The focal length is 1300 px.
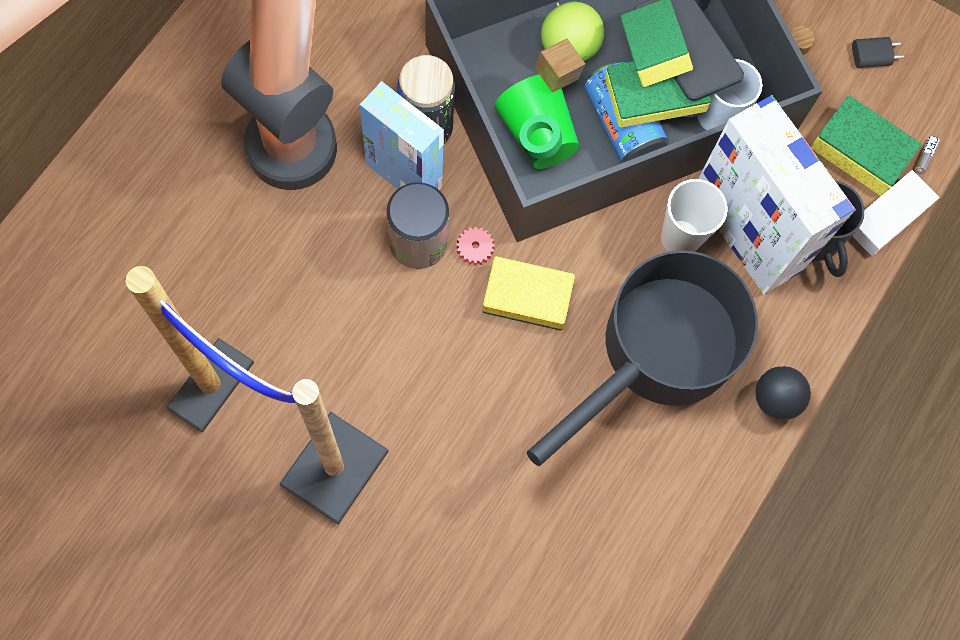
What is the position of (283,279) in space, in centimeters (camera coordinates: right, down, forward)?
(-24.4, -5.0, 161.2)

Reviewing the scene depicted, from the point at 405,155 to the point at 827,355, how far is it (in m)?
0.578

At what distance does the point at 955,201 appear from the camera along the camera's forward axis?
2.606m

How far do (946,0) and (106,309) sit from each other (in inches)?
77.16

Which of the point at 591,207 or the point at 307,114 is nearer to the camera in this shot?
the point at 307,114

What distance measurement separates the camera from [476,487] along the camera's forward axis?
1547mm

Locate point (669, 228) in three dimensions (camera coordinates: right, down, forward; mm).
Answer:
(230, -111, 1570)

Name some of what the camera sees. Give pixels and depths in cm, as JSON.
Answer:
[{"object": "ball", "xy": [783, 393], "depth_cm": 152.9}, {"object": "jar", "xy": [429, 90], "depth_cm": 154.2}]

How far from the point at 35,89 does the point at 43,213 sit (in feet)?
3.553

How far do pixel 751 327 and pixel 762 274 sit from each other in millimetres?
96

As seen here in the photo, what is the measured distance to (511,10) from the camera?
1.706 m

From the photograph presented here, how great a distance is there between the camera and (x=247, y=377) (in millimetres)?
1330

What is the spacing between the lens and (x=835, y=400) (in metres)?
2.478

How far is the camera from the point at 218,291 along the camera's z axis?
1604mm

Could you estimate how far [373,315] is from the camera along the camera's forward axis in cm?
160.3

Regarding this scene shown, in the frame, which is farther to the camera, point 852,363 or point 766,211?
point 852,363

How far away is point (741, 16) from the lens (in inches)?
67.03

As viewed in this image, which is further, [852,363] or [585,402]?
[852,363]
